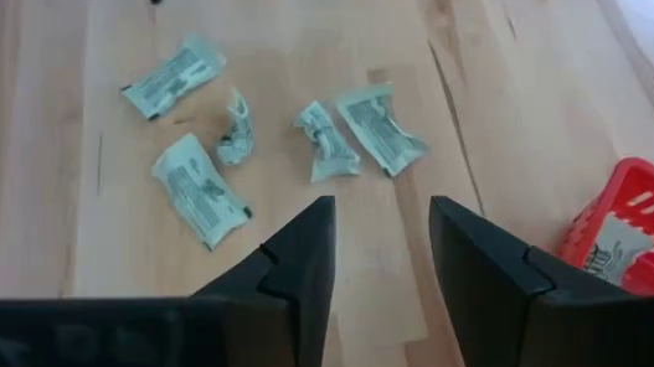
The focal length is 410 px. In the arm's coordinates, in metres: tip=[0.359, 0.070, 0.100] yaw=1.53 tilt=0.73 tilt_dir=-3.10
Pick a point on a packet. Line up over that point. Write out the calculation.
Packet: at (603, 253)
Spot straight below the gripper: (389, 261)
Gap right in the image ≈ 0.103 m
Gap up in the image ≈ 0.003 m
Image right, in the arm's axes = (cos(yaw), sin(yaw)) = (cos(1.53), sin(1.53)) = (0.041, 0.999)
Image up, in the arm's axes = (-sin(yaw), cos(yaw)) = (-0.999, 0.041)
Move = gap right * image right + gap up * image up = 0.103 * (0.041, 0.999) + 0.003 * (-0.999, 0.041) = (0.001, 0.103) m
Goal = tip + move = (0.359, 0.070) + (0.001, 0.103) = (0.360, 0.173) m
Length of the move = sqrt(0.001^2 + 0.103^2) = 0.103 m
Already lined up (within 0.02 m)? 0.103 >= 0.02, so no
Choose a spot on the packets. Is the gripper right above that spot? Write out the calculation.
Packets: at (328, 141)
Spot straight below the gripper: (389, 261)
Gap right in the image ≈ -0.033 m
Gap up in the image ≈ 0.063 m
Image right, in the arm's axes = (cos(yaw), sin(yaw)) = (cos(1.53), sin(1.53)) = (0.041, 0.999)
Image up, in the arm's axes = (-sin(yaw), cos(yaw)) = (-0.999, 0.041)
Move = gap right * image right + gap up * image up = -0.033 * (0.041, 0.999) + 0.063 * (-0.999, 0.041) = (-0.064, -0.030) m
Goal = tip + move = (0.359, 0.070) + (-0.064, -0.030) = (0.295, 0.040) m
Length of the move = sqrt((-0.064)^2 + (-0.030)^2) = 0.071 m
Lined up (within 0.02 m)? 0.071 >= 0.02, so no
